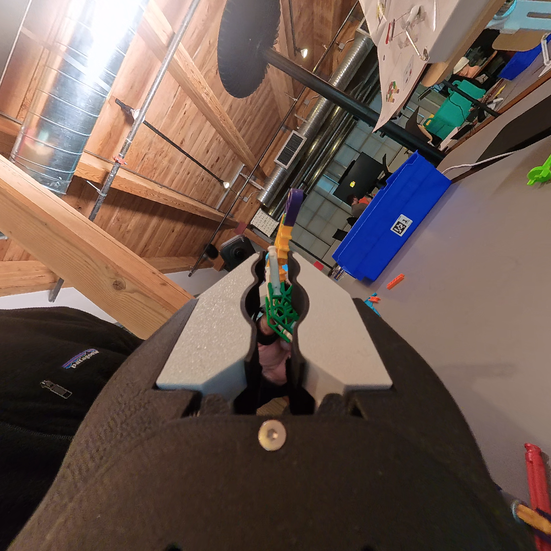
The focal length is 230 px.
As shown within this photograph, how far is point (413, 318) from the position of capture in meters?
0.302

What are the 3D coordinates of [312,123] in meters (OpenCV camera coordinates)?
(0.732, -3.011, 4.589)

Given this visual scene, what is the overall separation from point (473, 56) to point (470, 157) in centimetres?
560.4

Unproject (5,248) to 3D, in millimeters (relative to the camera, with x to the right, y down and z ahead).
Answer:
(-2404, -241, 2056)

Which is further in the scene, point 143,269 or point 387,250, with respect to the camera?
point 143,269

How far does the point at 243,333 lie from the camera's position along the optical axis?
7.9 cm

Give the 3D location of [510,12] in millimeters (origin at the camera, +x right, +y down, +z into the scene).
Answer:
(197, -220, 194)

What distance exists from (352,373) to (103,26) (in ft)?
6.135

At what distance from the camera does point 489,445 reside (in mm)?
142

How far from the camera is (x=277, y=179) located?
4.806 metres

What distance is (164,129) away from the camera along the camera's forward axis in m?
2.730

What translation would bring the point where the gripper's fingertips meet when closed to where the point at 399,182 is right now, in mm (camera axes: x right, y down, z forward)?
(267, -186, 348)

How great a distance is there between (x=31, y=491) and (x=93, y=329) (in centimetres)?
21.3

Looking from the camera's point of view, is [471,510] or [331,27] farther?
[331,27]

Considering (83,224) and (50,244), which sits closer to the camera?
(50,244)

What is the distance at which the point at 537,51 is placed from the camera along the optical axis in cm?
161.7

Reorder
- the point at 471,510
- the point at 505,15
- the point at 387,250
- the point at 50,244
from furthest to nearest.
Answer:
the point at 50,244, the point at 387,250, the point at 505,15, the point at 471,510

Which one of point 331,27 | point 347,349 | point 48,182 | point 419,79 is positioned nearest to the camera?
point 347,349

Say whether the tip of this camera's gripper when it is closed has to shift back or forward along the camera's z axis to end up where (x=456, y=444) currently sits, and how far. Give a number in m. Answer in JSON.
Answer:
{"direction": "back", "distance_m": 0.101}

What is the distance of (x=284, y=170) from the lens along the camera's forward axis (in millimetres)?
4795

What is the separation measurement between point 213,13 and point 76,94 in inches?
85.51

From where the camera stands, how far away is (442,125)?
2.490 metres

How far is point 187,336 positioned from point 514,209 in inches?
14.24

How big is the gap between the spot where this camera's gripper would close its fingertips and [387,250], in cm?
45.6

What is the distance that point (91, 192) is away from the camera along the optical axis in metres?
2.433

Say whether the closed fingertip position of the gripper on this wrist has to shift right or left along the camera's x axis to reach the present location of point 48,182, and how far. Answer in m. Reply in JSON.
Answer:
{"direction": "left", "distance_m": 1.303}

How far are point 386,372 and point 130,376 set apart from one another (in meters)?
0.072
